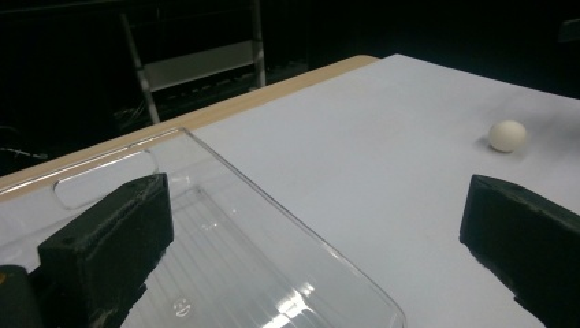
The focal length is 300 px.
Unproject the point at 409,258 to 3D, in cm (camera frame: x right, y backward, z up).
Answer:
(10.7, -26.5, -8.5)

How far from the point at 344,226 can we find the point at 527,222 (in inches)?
9.44

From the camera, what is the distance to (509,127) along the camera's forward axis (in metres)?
0.369

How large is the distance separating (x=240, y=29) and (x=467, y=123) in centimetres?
176.7

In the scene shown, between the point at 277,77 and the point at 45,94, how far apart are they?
5.130 ft

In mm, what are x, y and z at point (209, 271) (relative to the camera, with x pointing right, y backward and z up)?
(-69, -254, -92)

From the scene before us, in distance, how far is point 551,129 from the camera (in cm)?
43.3

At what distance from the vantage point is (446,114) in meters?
0.474

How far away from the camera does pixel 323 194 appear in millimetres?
332

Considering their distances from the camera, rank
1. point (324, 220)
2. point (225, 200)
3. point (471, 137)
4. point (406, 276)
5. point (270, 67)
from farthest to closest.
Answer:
point (270, 67)
point (471, 137)
point (225, 200)
point (324, 220)
point (406, 276)

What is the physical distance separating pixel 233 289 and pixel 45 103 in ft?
4.605

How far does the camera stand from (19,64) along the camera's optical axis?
111.0 cm

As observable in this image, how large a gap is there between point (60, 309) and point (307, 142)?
1.219 ft

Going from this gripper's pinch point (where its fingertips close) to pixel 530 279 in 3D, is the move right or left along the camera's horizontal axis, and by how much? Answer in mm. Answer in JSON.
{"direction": "right", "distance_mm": 41}

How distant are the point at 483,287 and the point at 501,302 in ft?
0.048

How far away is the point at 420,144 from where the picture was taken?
409mm

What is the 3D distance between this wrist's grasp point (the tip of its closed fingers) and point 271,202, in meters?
0.103

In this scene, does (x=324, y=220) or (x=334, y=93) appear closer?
(x=324, y=220)

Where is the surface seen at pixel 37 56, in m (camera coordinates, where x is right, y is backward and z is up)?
(-0.949, -1.107, 0.404)

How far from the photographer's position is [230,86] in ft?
7.483

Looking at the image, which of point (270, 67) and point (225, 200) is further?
point (270, 67)

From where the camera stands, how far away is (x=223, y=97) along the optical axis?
6.942 ft

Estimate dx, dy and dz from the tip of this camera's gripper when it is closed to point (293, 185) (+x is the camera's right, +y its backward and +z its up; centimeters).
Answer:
(-0.6, -23.2, -1.7)

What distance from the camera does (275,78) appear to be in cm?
239.3

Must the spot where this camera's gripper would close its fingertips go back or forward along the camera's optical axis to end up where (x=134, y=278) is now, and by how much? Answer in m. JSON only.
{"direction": "back", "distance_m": 0.045}

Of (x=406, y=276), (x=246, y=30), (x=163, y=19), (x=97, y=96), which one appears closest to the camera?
(x=406, y=276)
